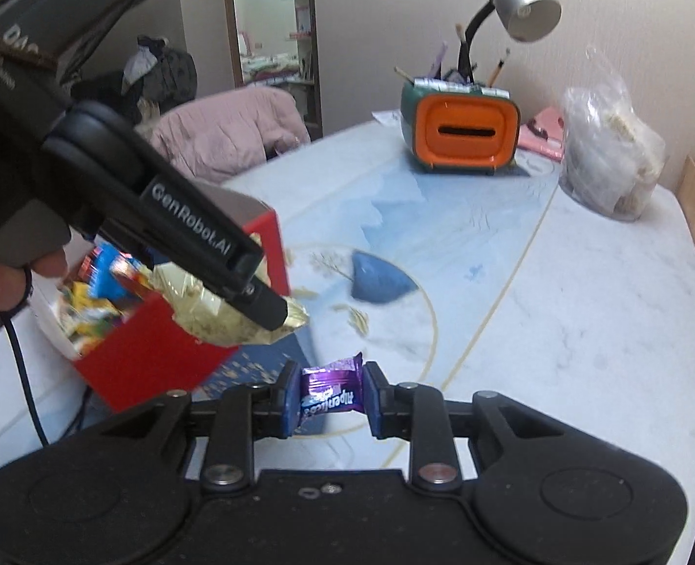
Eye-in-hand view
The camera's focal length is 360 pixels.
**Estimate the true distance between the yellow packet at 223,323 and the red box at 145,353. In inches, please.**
4.1 in.

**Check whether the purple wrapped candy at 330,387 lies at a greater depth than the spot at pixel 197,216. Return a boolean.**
True

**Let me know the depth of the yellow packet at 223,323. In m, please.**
0.177 m.

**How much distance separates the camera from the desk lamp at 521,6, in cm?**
46.9 cm.

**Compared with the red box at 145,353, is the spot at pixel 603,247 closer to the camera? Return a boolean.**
False

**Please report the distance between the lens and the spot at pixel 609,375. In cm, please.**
28.2 cm.

